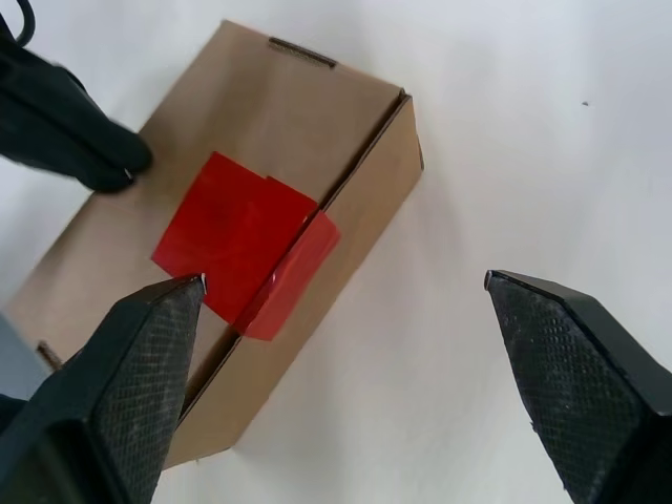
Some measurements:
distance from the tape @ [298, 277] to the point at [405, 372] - 64 millimetres
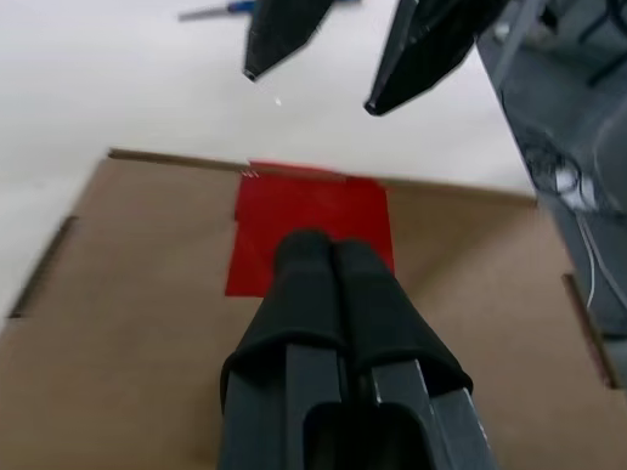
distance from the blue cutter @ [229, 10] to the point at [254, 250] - 297 millimetres
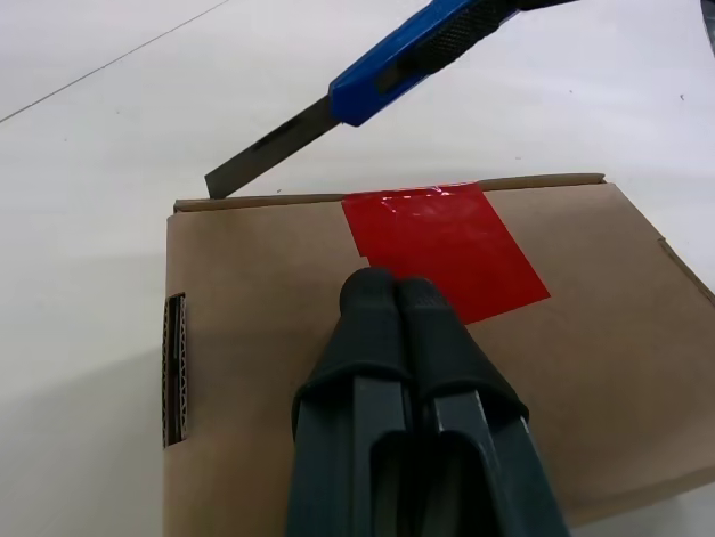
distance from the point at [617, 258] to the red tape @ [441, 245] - 56 millimetres
